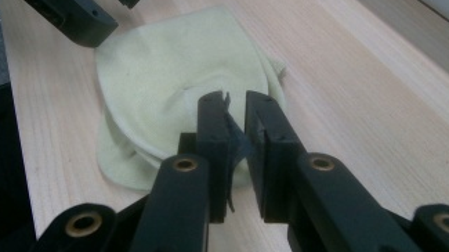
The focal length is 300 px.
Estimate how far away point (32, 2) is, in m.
0.135
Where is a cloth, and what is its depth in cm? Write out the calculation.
Location: (188, 57)
Edges: (100, 131), (249, 39)
Size in the image = √((249 − 100)² + (131 − 39)²) = 175 px
Physical size ≈ 8.9 cm
Depth = focal length × physical size ÷ size in the image = 300 × 8.9 ÷ 175 = 15.3 cm
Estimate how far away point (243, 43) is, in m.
0.153
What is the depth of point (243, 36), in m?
0.156
